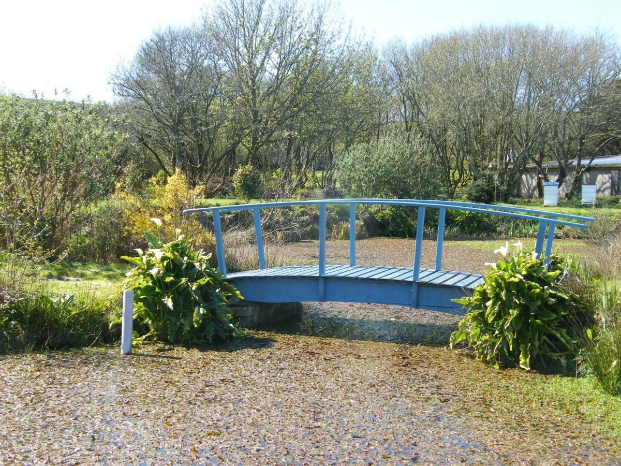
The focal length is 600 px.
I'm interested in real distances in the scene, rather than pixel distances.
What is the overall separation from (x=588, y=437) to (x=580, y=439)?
0.07 m

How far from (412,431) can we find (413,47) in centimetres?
2614

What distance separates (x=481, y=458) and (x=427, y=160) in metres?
16.0

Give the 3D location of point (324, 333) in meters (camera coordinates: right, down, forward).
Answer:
(0.17, 1.22, 7.30)

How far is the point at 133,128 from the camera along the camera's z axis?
59.8ft

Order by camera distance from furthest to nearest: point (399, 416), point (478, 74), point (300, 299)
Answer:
point (478, 74) → point (300, 299) → point (399, 416)

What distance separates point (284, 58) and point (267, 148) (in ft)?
10.9

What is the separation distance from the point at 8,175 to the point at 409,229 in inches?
437

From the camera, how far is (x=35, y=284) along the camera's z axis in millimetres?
6664

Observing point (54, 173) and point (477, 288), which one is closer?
point (477, 288)

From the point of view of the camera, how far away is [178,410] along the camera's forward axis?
14.9 ft

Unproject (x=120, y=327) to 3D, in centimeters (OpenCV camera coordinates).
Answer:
(-206, 103, 654)

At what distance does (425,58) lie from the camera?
83.9ft

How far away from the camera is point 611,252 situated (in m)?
7.14

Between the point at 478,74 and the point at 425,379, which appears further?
the point at 478,74

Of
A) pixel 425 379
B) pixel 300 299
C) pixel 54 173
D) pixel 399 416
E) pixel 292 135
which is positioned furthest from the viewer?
pixel 292 135

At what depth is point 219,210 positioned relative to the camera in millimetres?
7430

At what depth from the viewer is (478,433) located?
4.12 m

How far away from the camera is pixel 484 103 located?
24031mm

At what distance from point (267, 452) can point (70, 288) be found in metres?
4.50

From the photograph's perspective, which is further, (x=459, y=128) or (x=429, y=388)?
(x=459, y=128)

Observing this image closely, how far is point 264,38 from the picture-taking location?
60.4 feet

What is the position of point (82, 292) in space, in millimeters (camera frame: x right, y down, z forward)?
(-2622, 680, 6902)
